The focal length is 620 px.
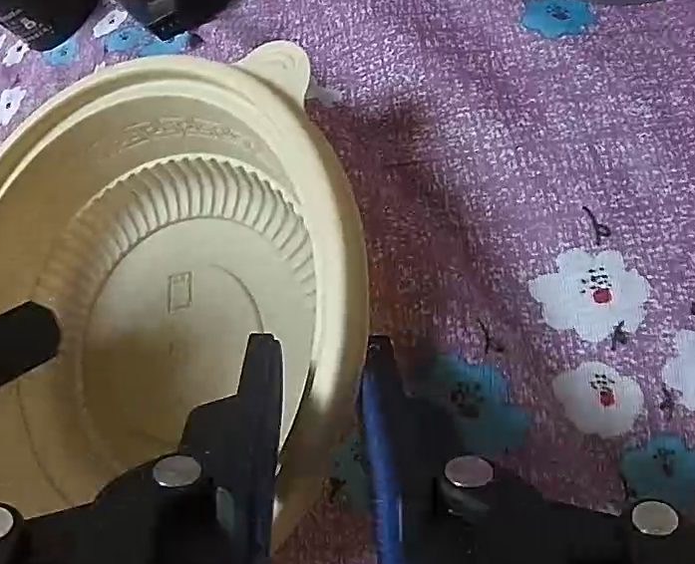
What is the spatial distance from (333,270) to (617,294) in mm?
70

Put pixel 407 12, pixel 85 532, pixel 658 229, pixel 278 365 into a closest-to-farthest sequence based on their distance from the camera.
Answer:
pixel 85 532
pixel 278 365
pixel 658 229
pixel 407 12

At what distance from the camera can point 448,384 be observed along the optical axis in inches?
5.80

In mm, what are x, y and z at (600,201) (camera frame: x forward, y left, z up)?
(144, -64, 18)

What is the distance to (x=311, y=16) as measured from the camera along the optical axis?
19.9 cm

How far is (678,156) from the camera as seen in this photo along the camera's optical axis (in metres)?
0.14

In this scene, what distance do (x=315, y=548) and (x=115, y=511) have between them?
0.09 m

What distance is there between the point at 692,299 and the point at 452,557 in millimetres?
93

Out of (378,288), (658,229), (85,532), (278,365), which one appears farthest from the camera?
(378,288)

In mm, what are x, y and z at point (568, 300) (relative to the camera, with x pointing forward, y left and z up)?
(141, -53, -6)

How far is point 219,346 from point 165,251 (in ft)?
0.12

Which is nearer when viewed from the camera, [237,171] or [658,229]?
[658,229]

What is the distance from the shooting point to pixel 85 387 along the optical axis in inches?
7.02

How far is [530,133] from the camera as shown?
0.513 feet

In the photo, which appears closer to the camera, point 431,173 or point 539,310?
point 539,310

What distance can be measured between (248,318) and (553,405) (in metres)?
0.08

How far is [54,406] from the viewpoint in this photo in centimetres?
17.3

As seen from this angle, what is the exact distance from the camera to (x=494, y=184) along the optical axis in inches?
6.15

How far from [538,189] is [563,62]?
0.04 meters

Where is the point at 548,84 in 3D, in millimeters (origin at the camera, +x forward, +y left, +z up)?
(158, -57, 53)

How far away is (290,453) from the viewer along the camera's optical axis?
0.11m

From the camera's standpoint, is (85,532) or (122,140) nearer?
(85,532)

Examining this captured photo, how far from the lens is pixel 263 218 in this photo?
16.7 centimetres
